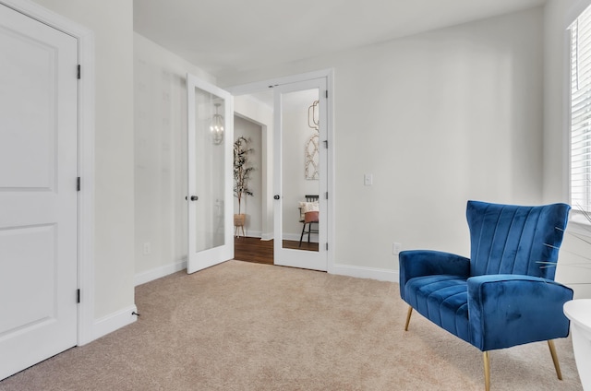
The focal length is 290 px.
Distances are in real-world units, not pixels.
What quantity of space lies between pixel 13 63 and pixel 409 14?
116 inches

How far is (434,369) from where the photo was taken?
1562 mm

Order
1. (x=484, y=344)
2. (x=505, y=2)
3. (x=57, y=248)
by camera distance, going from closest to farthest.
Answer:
(x=484, y=344) → (x=57, y=248) → (x=505, y=2)

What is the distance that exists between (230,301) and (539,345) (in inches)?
88.2

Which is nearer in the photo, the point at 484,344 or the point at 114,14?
the point at 484,344

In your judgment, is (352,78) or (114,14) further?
(352,78)

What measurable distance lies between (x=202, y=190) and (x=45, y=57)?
212cm

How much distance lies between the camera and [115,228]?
2.02 m

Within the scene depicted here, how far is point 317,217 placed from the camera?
3.57 metres

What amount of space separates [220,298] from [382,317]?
4.62 ft

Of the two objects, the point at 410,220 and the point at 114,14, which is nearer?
the point at 114,14

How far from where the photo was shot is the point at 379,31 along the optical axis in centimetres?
291

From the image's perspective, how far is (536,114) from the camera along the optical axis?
2.52 meters

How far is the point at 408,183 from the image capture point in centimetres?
301

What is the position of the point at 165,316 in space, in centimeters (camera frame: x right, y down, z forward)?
(-100, 94, 221)

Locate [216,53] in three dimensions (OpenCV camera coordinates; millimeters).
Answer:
(-944, -1694, 3412)

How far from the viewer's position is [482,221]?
6.46 ft

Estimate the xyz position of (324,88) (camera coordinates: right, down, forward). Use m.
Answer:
(0.35, -1.28, 3.39)

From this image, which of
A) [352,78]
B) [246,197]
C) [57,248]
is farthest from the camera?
[246,197]

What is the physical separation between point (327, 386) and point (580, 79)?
8.27 feet

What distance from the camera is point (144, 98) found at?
306cm

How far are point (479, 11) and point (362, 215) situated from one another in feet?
7.20

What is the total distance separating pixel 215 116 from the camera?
12.3 feet
